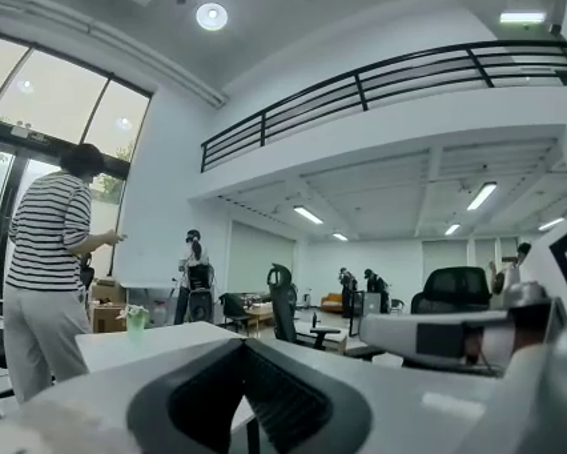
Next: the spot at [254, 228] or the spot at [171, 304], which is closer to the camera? spot at [171, 304]
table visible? yes
